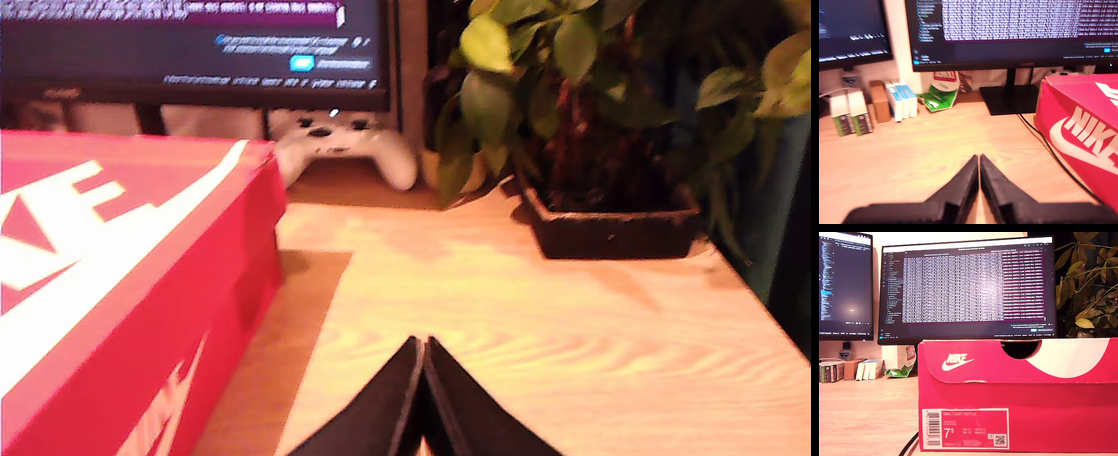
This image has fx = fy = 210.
Q1. I'm checking: the shoebox @ (1080, 126) further than 260 millimeters from the camera? (Y/N)
A1. Y

Q2. Point (1053, 121) is how far from the camera?
A2. 418 millimeters

Q3. Estimate depth: point (934, 137).
A3. 453 millimeters

